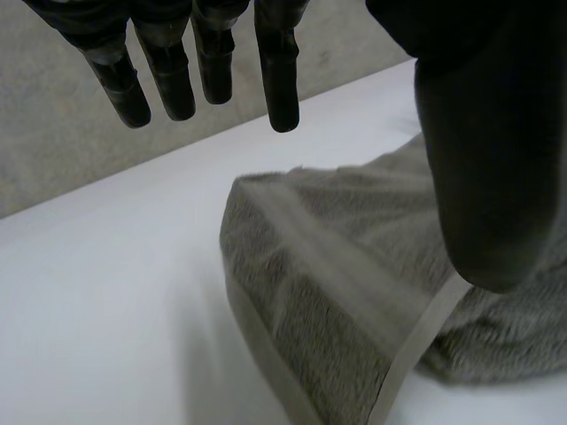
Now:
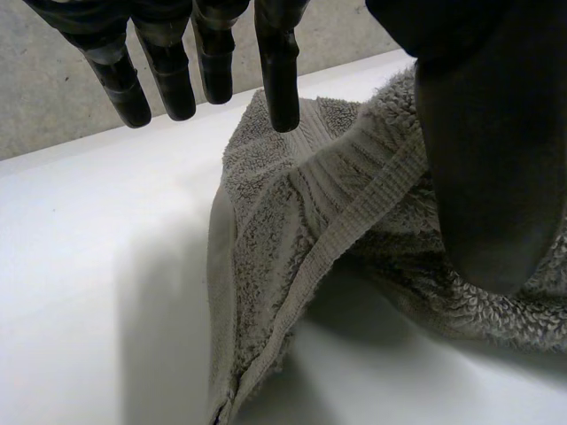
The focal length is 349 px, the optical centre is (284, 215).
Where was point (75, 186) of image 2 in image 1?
[157, 228]
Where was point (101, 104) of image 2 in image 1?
[159, 131]
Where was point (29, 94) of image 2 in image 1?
[100, 128]
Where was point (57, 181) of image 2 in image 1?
[138, 220]
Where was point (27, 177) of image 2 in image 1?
[111, 212]
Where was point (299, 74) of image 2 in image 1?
[339, 85]
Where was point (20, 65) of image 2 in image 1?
[92, 105]
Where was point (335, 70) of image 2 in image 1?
[374, 79]
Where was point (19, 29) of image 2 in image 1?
[90, 74]
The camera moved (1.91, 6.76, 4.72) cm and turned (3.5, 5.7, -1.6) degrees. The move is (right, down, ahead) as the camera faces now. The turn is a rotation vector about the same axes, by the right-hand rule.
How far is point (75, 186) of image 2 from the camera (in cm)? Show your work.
In image 1: (157, 228)
Lens distortion: small
Without the rotation = (157, 228) rotated by (-3.5, -5.7, 1.6) degrees = (115, 246)
Disparity in y = 246 − 186 = 60 px
Pixels from centre = 246 − 215 = 31 px
Depth = (focal length × move down − pixels from centre × move ahead) / disparity = (349 × 6.76 − 31 × 4.72) / 60 = (2359.24 − 146.32) / 60 = 2212.92 / 60 = 36.9 cm
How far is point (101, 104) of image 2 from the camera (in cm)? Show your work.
In image 1: (159, 131)
Lens distortion: small
Without the rotation = (159, 131) rotated by (-3.5, -5.7, 1.6) degrees = (122, 146)
Disparity in y = 146 − 104 = 42 px
Pixels from centre = 146 − 215 = -69 px
Depth = (focal length × move down − pixels from centre × move ahead) / disparity = (349 × 6.76 − (-69) × 4.72) / 42 = (2359.24 − (-325.68)) / 42 = 2684.92 / 42 = 63.9 cm
